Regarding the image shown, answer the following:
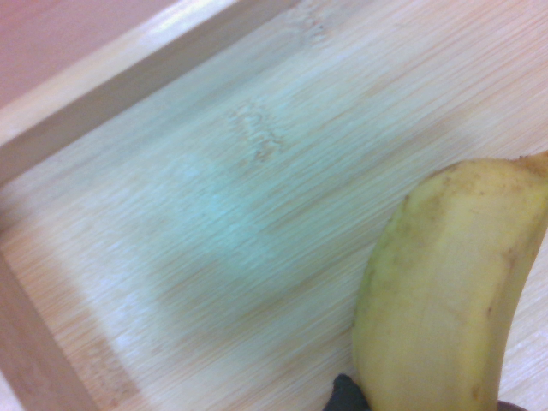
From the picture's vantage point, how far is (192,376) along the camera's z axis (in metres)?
0.154

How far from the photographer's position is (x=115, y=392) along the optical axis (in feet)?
0.500

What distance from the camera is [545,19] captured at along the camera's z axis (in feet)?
0.520

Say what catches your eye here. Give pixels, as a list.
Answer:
- banana [444, 292]

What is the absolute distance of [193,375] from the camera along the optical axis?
154 millimetres
